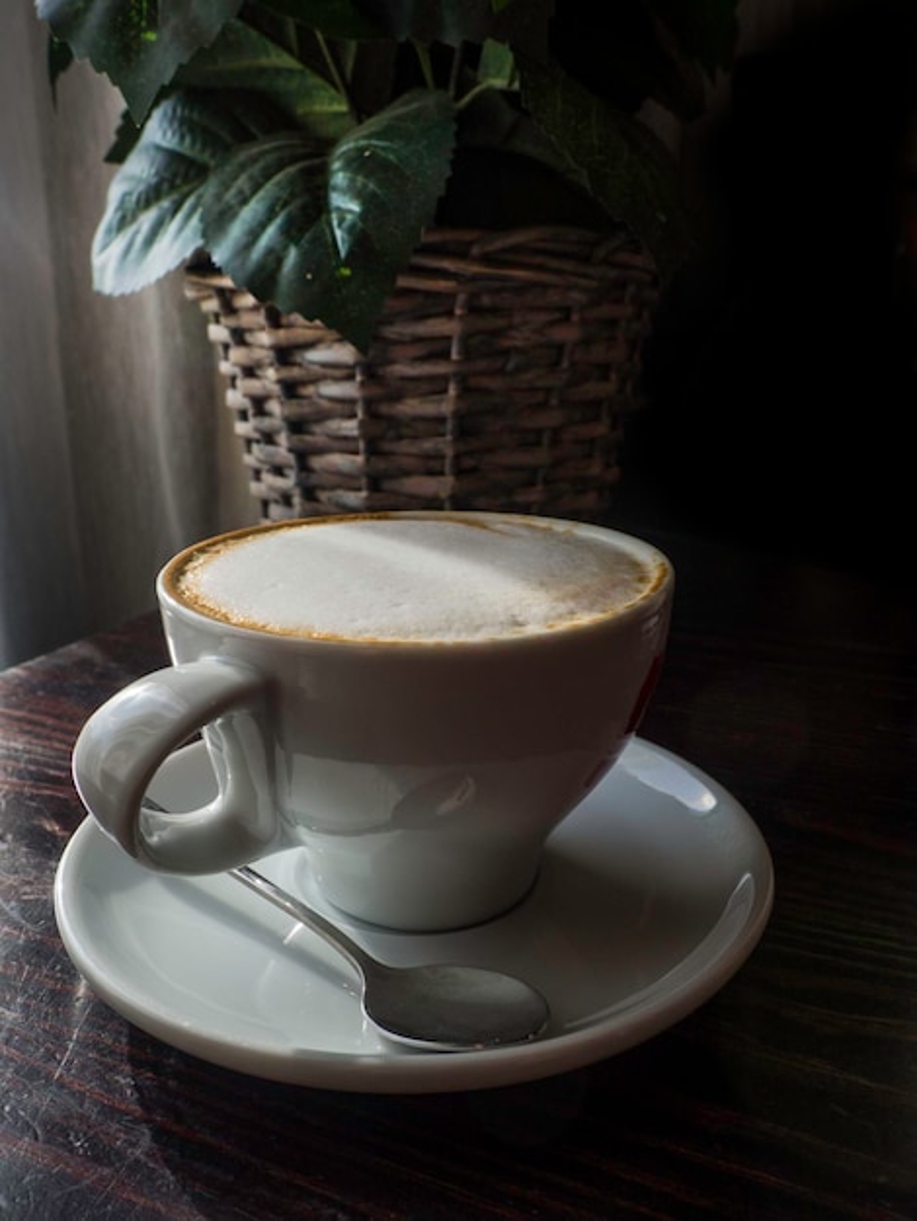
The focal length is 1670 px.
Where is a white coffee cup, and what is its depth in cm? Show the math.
Position in the image: (385, 705)
Endpoints: (75, 775), (666, 634)
Span in the image = √((666 - 75)² + (775 - 634)²) = 608 px
True span ≈ 12.5 cm
Distance = focal length · true span / span in the image = 1670 · 12.5 / 608 = 34.3 cm
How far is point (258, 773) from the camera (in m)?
0.346
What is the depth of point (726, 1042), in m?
0.330
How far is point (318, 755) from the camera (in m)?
0.335
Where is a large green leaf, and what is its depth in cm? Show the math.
Position in the image: (332, 213)
Endpoints: (233, 277), (453, 135)
Span in the image = √((453 - 233)² + (277 - 135)²) = 262 px
True span ≈ 8.1 cm
Distance = focal length · true span / span in the image = 1670 · 8.1 / 262 = 51.6 cm
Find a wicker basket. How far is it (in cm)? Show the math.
Position in the image: (445, 379)
Endpoints: (239, 422), (644, 336)
Span in the image = √((644 - 239)² + (422 - 336)²) = 414 px
True span ≈ 14.6 cm
Distance = focal length · true span / span in the image = 1670 · 14.6 / 414 = 58.9 cm
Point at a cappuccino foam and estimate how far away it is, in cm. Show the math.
Position in the image: (414, 576)
Endpoints: (172, 580), (656, 576)
Span in the image = √((656 - 172)² + (580 - 576)²) = 484 px
True span ≈ 10.5 cm
Distance = focal length · true span / span in the image = 1670 · 10.5 / 484 = 36.2 cm
